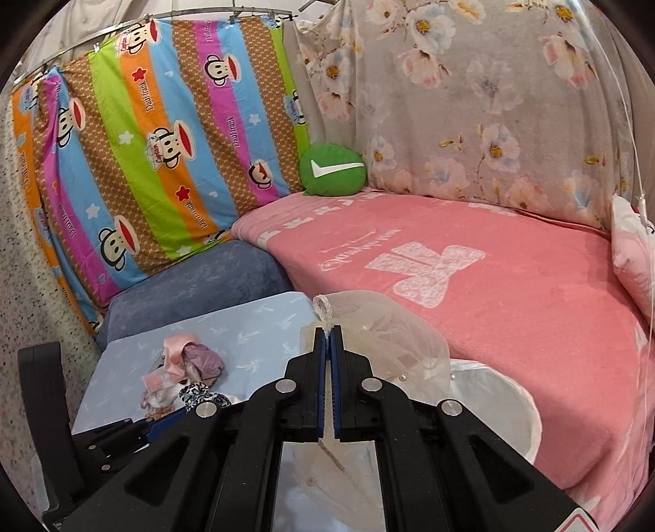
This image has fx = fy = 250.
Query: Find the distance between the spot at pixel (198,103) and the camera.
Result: approx. 78.2 centimeters
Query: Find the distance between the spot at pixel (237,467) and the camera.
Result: approx. 4.5 centimeters
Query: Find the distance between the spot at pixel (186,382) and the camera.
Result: approx. 38.5 centimeters
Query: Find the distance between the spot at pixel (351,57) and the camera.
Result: approx. 84.7 centimeters
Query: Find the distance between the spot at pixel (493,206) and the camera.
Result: approx. 80.7 centimeters
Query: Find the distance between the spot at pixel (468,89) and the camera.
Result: approx. 60.4 centimeters
